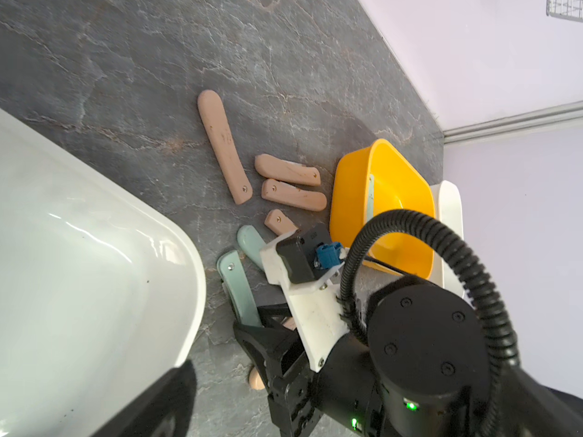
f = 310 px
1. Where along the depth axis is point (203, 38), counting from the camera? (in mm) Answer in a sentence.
Measured from the camera, point (203, 38) is 298mm away.
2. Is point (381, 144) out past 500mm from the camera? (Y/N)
N
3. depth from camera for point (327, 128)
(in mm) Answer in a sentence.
From the viewpoint of this photo, point (327, 128) is 428mm away.
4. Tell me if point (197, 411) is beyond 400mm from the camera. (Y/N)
N
